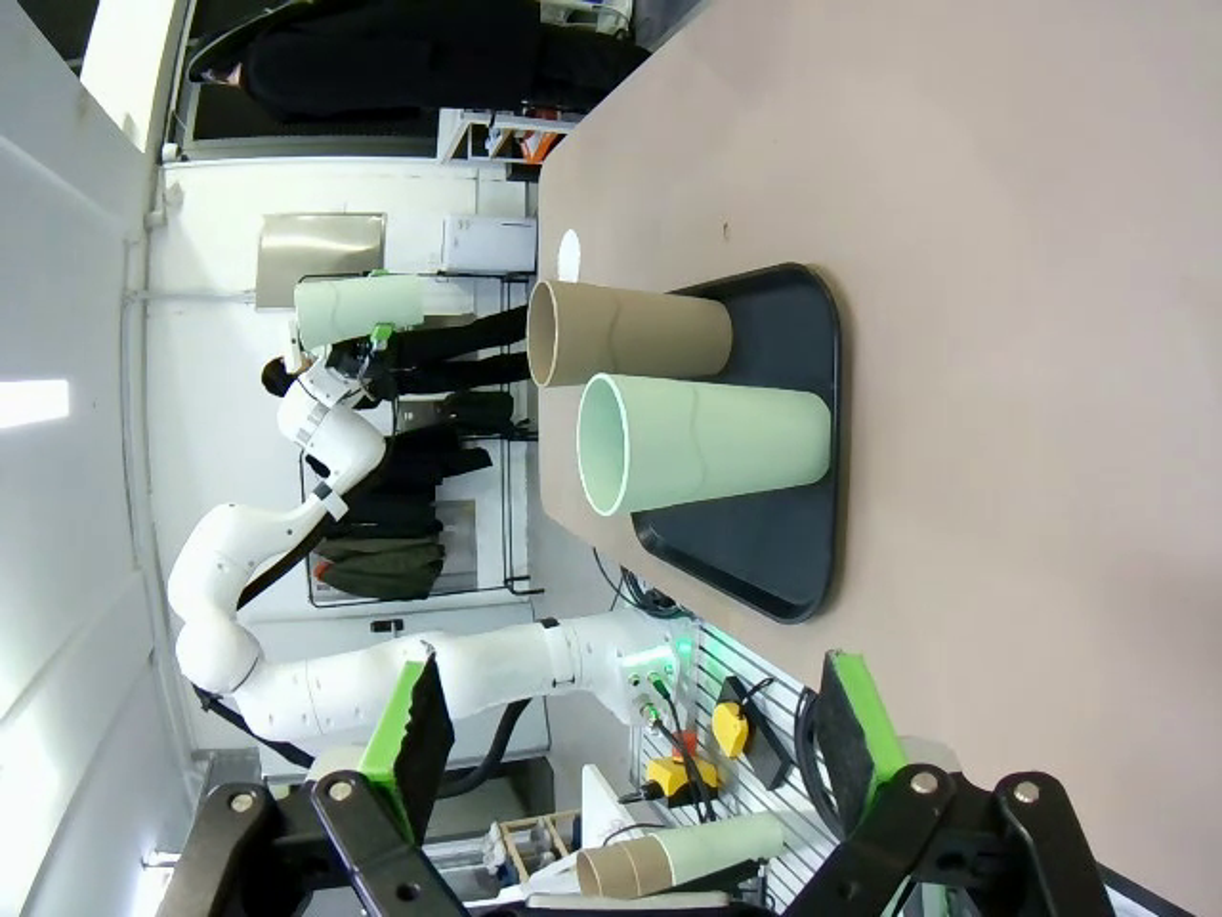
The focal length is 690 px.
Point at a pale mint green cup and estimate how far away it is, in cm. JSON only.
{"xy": [659, 440], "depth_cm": 39.2}
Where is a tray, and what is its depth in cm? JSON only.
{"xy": [760, 549], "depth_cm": 54.9}
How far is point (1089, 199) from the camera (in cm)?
25.6
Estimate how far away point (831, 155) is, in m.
0.43
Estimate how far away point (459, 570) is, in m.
4.36
